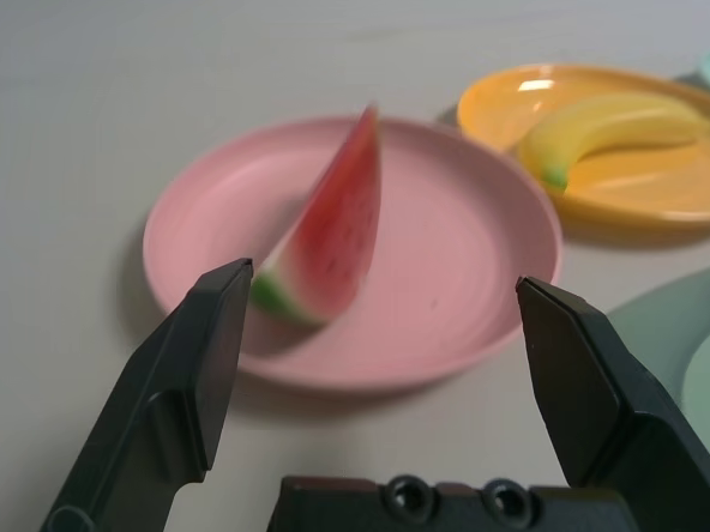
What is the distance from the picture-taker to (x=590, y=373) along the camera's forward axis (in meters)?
0.090

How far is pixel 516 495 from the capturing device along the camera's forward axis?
0.201 ft

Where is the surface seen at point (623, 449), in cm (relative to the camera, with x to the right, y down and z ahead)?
(4.7, 3.2, 8.3)

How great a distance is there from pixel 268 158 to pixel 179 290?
11.5cm

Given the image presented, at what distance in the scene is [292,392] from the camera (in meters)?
0.193

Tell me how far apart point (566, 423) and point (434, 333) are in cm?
11.2

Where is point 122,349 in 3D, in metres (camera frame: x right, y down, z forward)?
(-0.101, 0.036, 0.204)

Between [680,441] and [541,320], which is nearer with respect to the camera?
[680,441]

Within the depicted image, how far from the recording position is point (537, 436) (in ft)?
0.567

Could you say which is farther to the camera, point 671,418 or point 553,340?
point 553,340

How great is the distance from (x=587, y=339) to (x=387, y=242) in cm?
15.8

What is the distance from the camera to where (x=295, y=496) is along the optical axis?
6.0 cm

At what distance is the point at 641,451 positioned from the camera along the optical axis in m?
0.081

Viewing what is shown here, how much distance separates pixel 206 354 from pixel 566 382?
73mm

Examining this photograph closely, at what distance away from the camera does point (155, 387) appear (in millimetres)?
78

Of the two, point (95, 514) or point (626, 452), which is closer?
point (95, 514)

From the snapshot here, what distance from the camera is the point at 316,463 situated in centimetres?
17.0

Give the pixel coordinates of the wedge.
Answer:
(328,228)
